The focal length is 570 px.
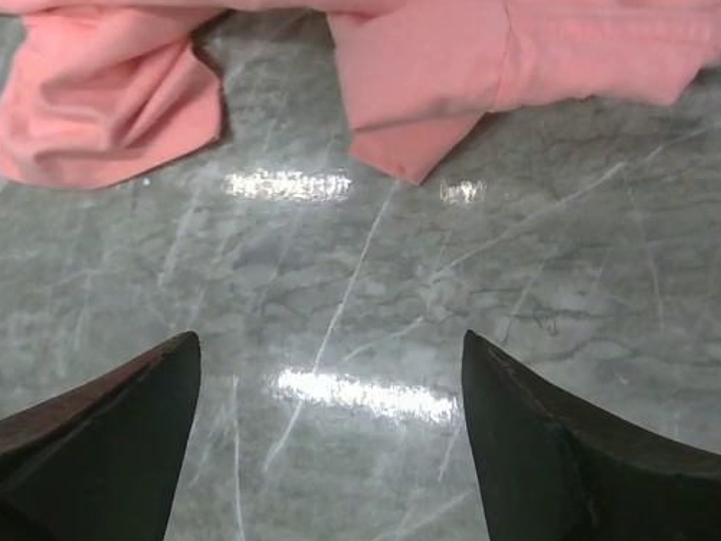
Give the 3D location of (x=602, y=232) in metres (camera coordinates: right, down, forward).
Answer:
(0.099, -0.016, 0.233)

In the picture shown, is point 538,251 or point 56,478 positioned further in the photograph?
point 538,251

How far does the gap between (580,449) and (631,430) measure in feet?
0.048

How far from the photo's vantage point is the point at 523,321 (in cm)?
24.5

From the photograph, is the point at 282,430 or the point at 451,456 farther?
the point at 282,430

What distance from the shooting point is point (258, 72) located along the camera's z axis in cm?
29.3

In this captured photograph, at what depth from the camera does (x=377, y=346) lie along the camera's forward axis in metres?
0.270

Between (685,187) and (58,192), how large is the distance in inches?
13.41

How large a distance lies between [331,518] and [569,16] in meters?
0.241

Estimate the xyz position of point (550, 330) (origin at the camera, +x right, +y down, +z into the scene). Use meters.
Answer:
(0.080, 0.025, 0.241)

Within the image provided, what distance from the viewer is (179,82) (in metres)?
0.294

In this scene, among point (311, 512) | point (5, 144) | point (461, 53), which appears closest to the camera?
point (461, 53)

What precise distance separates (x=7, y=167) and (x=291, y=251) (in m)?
0.214

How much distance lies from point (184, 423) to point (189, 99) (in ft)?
0.707

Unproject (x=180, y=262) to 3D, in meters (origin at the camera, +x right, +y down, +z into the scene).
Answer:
(-0.100, -0.004, 0.313)

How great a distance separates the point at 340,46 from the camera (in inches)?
8.21

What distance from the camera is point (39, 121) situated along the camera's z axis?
32.9 centimetres

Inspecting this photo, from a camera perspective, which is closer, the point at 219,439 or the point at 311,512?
the point at 311,512

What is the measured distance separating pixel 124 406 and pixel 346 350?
0.179m

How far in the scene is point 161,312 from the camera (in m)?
0.318

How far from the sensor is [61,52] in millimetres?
337

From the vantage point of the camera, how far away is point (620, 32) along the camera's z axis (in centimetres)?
17.7

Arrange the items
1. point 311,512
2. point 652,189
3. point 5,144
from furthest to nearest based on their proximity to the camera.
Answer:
1. point 5,144
2. point 311,512
3. point 652,189
